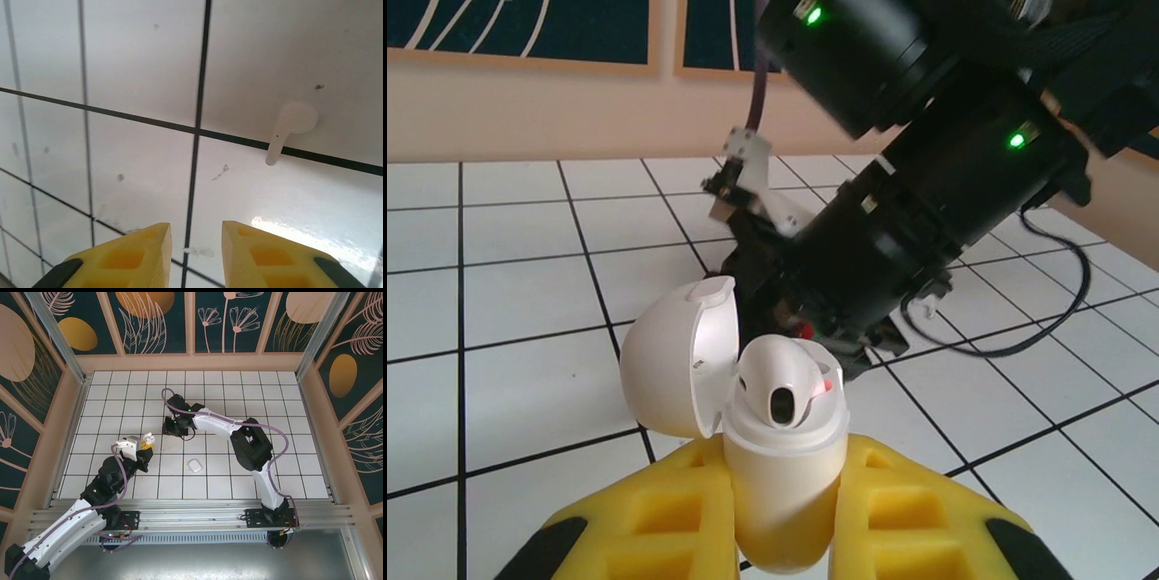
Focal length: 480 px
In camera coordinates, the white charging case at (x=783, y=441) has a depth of 70 mm.
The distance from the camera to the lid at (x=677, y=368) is 69 mm.
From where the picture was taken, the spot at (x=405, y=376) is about 303 mm away.
